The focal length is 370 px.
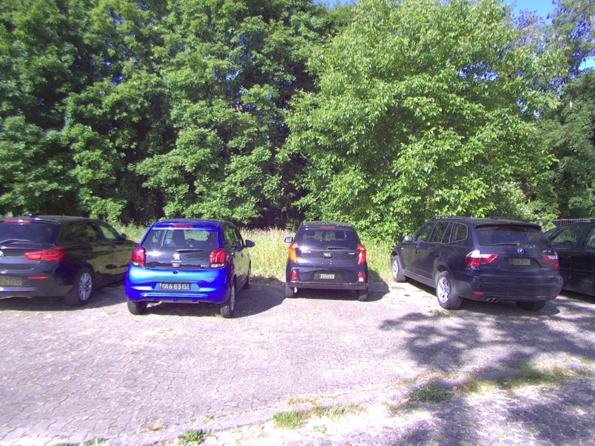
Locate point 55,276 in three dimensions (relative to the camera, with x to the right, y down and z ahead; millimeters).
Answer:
(-3561, 749, 5372)

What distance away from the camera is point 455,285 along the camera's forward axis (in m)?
6.50

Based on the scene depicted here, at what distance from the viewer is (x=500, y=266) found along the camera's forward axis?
628cm

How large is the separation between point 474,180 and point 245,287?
33.3ft

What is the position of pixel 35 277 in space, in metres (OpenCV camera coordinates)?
(-3.85, 0.76, 5.35)

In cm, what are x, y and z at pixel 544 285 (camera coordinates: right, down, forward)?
(398, 98, 614)

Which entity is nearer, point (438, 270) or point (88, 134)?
point (438, 270)

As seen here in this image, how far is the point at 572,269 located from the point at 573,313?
1.54 meters

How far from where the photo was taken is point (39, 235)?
5639 mm

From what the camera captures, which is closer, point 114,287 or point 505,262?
point 505,262

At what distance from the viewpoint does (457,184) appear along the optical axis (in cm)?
1402

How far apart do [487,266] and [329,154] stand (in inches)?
428

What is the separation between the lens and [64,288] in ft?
18.8

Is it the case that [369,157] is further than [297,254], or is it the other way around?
[369,157]

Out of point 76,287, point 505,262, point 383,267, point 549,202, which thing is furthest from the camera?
point 549,202

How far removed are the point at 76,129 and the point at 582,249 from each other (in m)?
19.6

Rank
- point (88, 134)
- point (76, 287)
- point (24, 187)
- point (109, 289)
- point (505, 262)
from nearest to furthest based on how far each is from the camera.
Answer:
point (76, 287), point (505, 262), point (109, 289), point (24, 187), point (88, 134)

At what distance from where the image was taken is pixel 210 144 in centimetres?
1800

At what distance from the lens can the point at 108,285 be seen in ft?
24.5

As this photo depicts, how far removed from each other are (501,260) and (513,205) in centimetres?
2005

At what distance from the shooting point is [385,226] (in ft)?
50.5

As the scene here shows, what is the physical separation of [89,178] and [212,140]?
6485mm

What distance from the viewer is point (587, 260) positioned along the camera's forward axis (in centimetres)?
741
